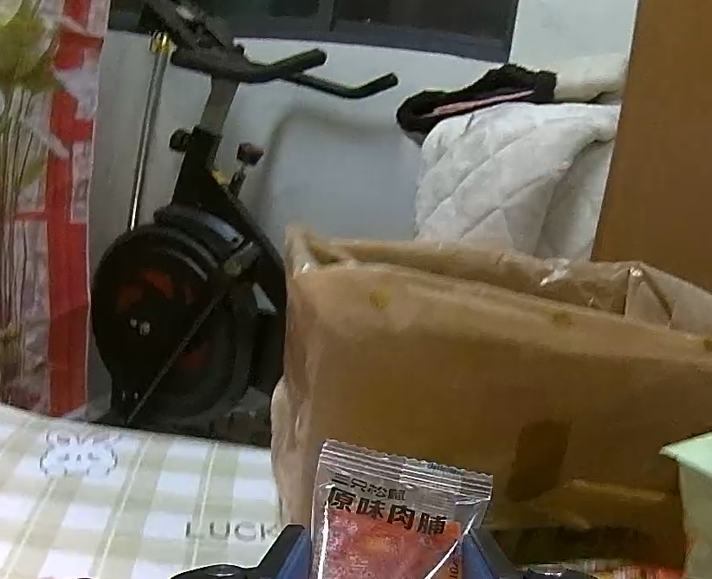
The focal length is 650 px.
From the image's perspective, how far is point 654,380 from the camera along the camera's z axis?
0.998 ft

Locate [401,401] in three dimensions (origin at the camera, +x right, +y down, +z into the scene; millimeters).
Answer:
(21, 53, 298)

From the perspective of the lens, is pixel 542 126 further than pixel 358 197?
No

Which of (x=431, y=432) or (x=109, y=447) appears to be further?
(x=109, y=447)

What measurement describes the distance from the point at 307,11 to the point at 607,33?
32.54 inches

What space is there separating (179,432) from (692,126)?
1.288 metres

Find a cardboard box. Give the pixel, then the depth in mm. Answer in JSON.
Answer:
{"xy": [508, 357], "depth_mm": 294}

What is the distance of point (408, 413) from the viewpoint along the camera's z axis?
0.300 m

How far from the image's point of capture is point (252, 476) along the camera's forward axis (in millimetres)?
541

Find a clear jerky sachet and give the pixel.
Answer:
(391,566)

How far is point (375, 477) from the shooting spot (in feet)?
0.476

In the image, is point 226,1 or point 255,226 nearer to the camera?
point 255,226

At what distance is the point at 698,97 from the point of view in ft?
2.181

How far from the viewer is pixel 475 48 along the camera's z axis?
57.02 inches

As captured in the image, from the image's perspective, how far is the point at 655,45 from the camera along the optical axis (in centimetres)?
67.7

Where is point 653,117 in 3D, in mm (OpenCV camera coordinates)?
(350, -218, 696)

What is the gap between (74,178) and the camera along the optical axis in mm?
1121

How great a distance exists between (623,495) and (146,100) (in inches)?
66.26

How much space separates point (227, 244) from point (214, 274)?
6.8 cm
